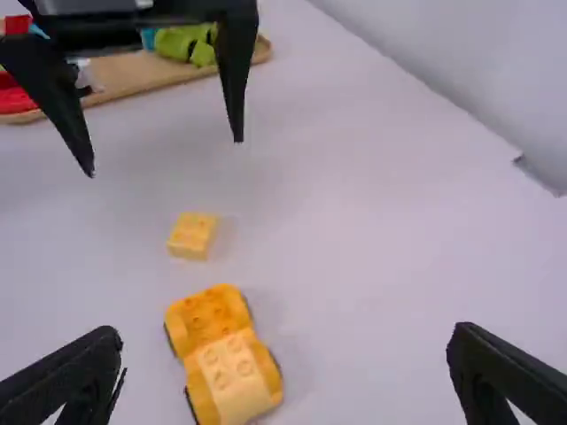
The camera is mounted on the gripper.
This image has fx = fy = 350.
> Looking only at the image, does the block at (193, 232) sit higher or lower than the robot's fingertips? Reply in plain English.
In the image, the block at (193, 232) appears higher than the robot's fingertips.
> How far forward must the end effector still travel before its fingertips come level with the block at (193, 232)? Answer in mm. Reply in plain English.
Ignoring sideways offset, the block at (193, 232) is ahead of the fingertips along the tool axis by 195 mm.
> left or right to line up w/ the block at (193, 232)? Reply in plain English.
The block at (193, 232) is positioned to the gripper's left.
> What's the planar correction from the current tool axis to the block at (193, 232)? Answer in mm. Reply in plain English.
To center the block at (193, 232) on the tool axis, the gripper moves 80 mm left and 71 mm down.
